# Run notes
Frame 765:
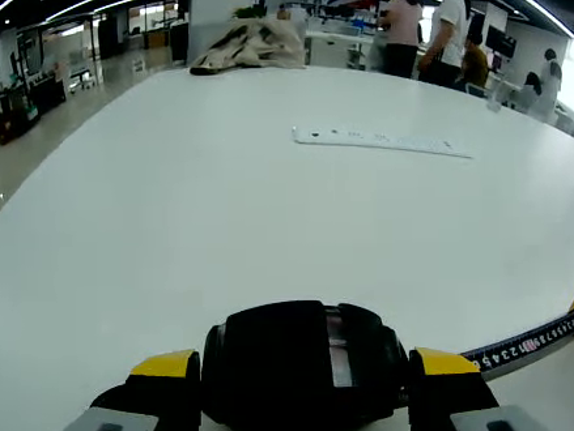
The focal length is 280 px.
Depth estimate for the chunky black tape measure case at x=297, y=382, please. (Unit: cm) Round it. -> 7 centimeters
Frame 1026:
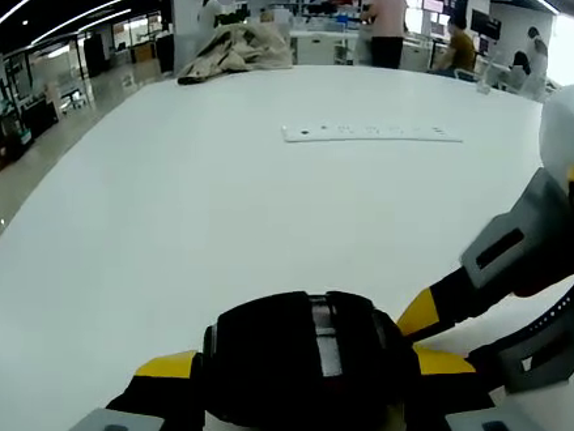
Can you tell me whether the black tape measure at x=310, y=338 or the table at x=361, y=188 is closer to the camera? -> the black tape measure
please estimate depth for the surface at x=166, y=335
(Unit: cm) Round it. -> 17 centimeters
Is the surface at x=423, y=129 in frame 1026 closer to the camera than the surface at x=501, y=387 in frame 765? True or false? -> false
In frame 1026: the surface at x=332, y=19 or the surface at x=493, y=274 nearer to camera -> the surface at x=493, y=274
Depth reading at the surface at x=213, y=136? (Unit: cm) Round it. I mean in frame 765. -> 38 centimeters
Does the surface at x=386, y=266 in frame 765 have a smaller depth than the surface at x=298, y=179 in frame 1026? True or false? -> true
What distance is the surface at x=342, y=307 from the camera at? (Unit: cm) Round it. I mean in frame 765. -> 9 centimeters
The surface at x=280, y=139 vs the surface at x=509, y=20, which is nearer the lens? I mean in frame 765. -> the surface at x=280, y=139
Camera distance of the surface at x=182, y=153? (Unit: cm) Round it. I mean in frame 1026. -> 36 centimeters
